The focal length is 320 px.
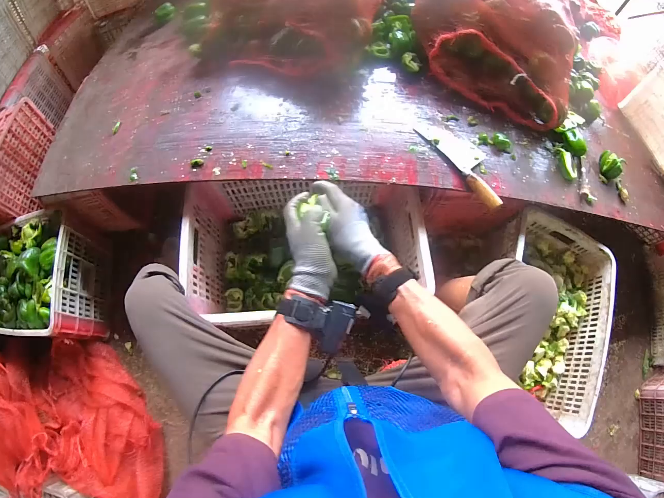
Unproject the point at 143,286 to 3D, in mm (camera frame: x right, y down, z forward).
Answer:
(-316, 55, 458)

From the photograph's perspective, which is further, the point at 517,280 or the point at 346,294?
the point at 346,294

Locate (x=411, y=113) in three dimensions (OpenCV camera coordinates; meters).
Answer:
(0.169, -0.310, 0.655)

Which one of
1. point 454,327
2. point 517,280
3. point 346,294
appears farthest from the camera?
point 346,294

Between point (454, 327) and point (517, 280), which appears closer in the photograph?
point (454, 327)

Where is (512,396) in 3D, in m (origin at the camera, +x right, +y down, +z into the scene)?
(0.172, 0.143, 0.248)

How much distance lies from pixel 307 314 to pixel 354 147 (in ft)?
1.217

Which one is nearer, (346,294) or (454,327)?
(454,327)

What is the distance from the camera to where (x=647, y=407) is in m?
0.658

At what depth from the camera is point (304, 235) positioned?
42.5 cm

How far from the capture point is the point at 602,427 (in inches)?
27.93

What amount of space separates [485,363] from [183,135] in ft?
2.383

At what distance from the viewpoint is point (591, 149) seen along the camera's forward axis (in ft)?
2.199

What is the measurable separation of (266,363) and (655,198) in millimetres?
1187

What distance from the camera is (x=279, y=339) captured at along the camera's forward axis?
0.381 metres

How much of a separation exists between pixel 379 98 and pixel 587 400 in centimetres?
90.5

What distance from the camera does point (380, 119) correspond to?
64.4 cm

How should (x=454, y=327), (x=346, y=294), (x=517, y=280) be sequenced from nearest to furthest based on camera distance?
(x=454, y=327), (x=517, y=280), (x=346, y=294)

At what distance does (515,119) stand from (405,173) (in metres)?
0.347

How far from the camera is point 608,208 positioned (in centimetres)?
59.5

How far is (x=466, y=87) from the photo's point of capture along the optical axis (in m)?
0.642

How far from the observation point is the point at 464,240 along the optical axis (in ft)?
2.910

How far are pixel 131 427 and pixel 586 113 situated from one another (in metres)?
1.664
